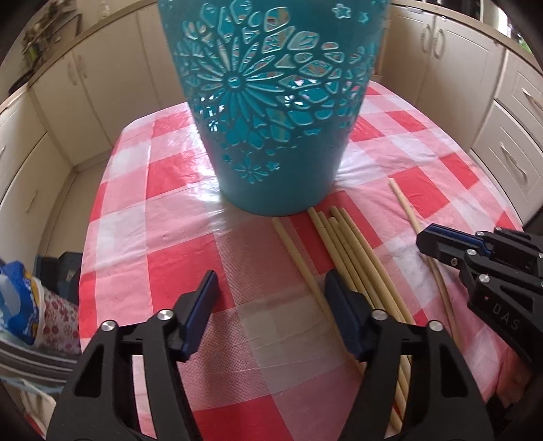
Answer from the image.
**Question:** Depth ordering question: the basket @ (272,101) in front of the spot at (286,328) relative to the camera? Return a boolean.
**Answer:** true

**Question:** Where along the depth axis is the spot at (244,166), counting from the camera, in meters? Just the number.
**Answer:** 0.116

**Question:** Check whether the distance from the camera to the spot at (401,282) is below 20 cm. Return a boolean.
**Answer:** true

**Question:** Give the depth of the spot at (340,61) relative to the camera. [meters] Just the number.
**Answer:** 0.062

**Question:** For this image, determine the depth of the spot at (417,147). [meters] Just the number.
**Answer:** 0.207

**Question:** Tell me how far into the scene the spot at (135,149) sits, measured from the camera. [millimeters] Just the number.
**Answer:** 216

